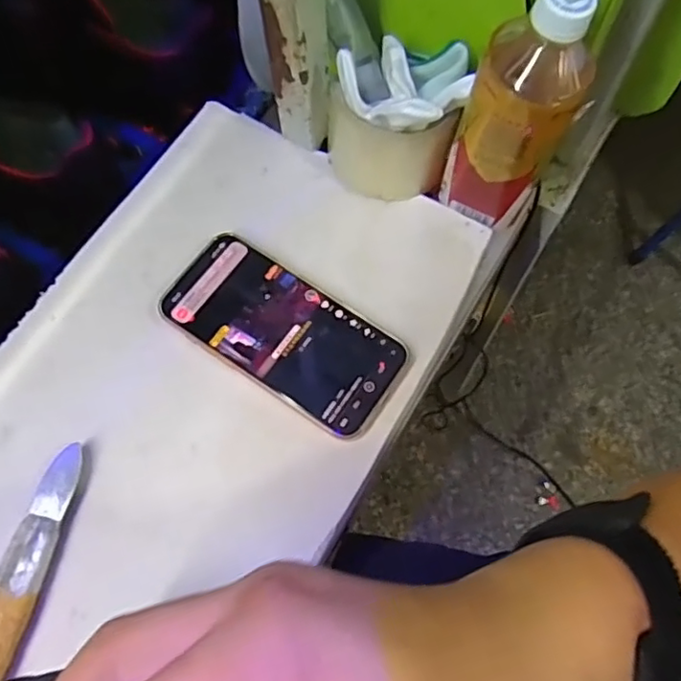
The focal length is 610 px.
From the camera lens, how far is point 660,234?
4.489 ft

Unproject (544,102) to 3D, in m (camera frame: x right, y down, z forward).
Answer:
(0.119, -0.138, 0.346)

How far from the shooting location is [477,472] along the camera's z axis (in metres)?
1.192

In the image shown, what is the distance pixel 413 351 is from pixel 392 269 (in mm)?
67

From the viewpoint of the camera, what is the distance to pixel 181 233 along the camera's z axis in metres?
0.459

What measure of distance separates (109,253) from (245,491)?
0.203m

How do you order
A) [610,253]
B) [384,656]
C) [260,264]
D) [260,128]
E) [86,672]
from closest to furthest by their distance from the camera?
[384,656] < [86,672] < [260,264] < [260,128] < [610,253]

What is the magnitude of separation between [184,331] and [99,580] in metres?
0.164

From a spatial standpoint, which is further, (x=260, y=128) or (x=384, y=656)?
(x=260, y=128)

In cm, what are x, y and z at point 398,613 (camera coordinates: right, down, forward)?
(1.6, 7.5, 16.6)

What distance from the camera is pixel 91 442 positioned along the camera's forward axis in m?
0.409

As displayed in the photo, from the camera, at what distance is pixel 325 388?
0.406 metres

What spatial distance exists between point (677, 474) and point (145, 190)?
406 mm

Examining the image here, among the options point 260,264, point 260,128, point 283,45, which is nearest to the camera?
point 283,45

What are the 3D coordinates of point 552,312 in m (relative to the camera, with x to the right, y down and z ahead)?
(0.490, -0.064, 1.370)

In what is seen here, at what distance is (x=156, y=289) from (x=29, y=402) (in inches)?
4.44

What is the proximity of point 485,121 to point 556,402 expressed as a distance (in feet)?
3.283

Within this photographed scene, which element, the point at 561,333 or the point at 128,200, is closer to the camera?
the point at 128,200

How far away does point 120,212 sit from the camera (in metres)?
0.468

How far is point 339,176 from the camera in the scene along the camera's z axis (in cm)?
47.3

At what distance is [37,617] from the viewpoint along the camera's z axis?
366 millimetres

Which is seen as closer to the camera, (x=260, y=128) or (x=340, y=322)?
(x=340, y=322)

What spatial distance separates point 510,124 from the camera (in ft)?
1.180
